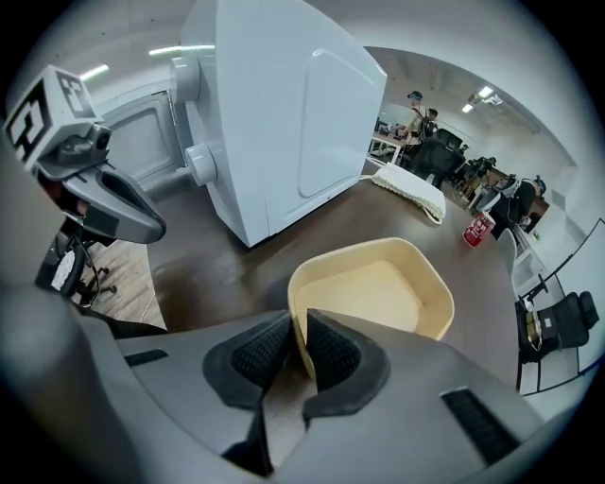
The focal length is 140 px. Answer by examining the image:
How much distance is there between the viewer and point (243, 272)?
0.161 m

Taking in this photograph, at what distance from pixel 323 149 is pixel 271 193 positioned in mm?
87

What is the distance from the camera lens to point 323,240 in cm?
20.3

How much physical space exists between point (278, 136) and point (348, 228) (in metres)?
0.169

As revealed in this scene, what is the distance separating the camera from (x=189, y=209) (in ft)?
0.773

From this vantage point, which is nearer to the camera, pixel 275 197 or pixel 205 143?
pixel 205 143

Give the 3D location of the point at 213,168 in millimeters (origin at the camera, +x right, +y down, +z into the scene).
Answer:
(-76, -61, 106)

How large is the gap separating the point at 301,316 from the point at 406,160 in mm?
2205

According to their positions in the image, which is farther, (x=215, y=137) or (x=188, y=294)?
(x=188, y=294)

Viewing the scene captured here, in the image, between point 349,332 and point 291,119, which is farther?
point 291,119

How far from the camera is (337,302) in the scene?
14.0 cm

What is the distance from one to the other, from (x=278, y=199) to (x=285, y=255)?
0.071 meters

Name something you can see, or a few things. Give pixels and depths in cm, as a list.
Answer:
- container (378,289): 14.7 cm

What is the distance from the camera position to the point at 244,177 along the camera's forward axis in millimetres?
108

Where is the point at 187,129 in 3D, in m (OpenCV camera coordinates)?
(-0.319, -0.310, 0.281)

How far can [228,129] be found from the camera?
7.5 cm

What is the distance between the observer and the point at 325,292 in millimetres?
145

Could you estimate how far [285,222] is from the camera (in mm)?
189
